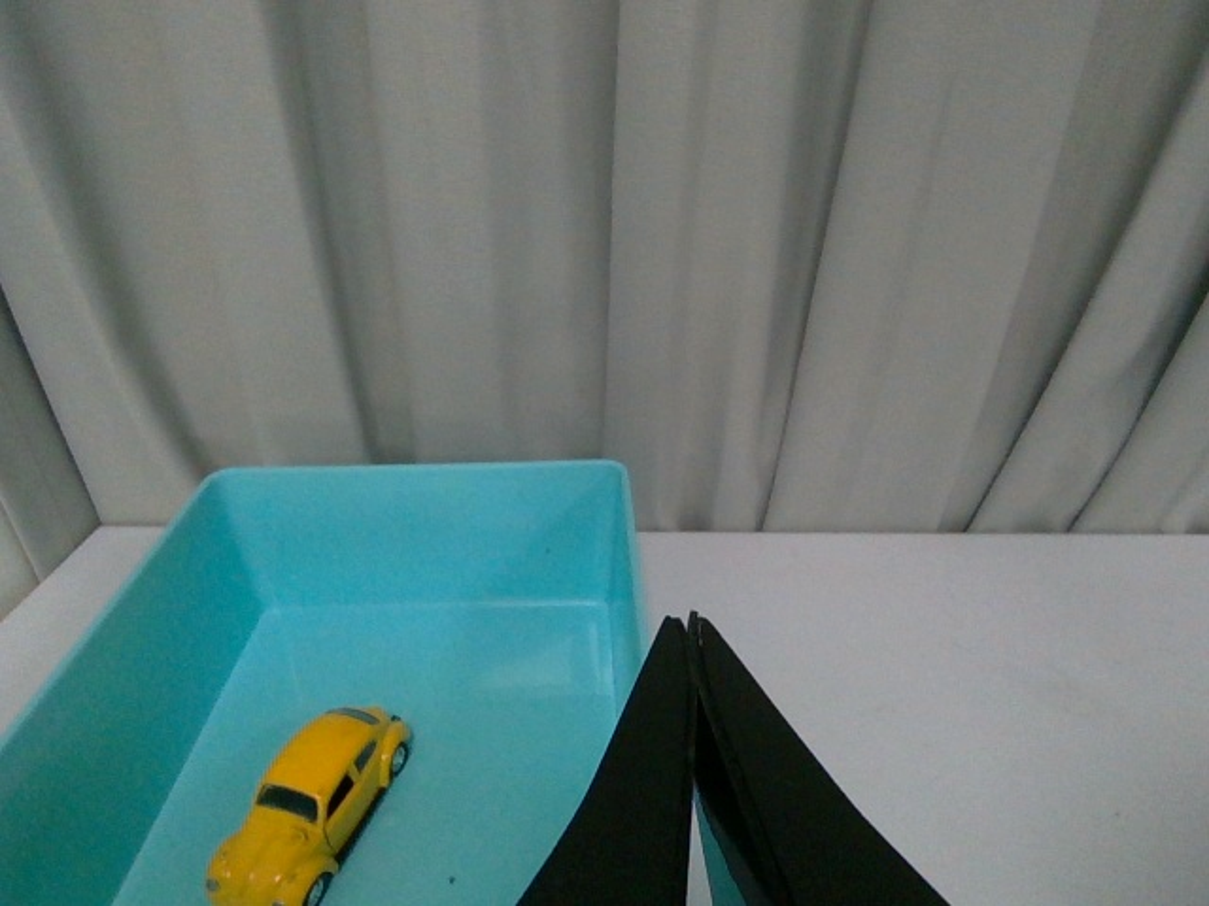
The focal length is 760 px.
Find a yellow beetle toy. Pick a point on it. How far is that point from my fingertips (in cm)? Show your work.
Where the fingertips would meet: at (669, 622), depth ≈ 10.2 cm
Yellow beetle toy: at (312, 831), depth ≈ 31.2 cm
Forward = object depth - fingertip depth = 31.2 - 10.2 = 21.0 cm
Right of the fingertips ≈ -13.1 cm
Down from the fingertips ≈ 13.2 cm
Total distance = √(forward² + right² + down²) = √(21.0² + (-13.1)² + 13.2²) = 28.1 cm
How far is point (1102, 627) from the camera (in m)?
0.479
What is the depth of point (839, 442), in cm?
50.3
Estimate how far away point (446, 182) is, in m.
0.409
